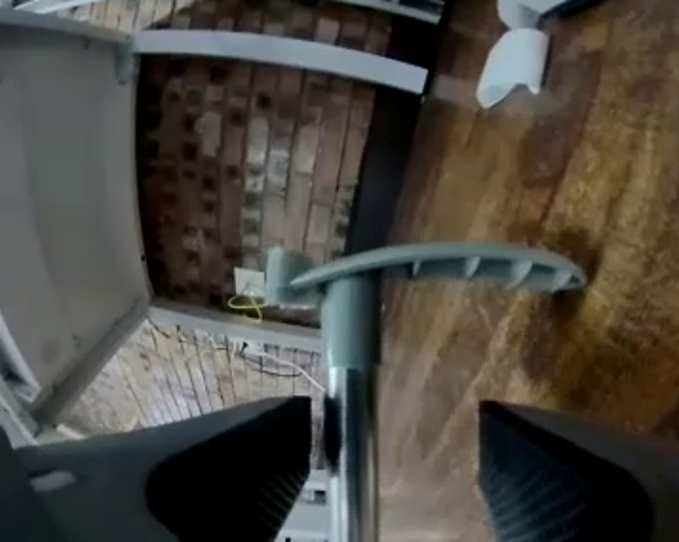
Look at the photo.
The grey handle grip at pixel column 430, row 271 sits 102 mm from the camera.
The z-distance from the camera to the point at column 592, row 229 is 91 mm.
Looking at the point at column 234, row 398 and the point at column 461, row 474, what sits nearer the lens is the point at column 461, row 474.
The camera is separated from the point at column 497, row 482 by 69 mm.
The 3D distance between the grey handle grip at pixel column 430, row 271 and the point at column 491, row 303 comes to 99 mm.
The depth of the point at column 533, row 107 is 143 mm.
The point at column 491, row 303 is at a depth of 172 mm.
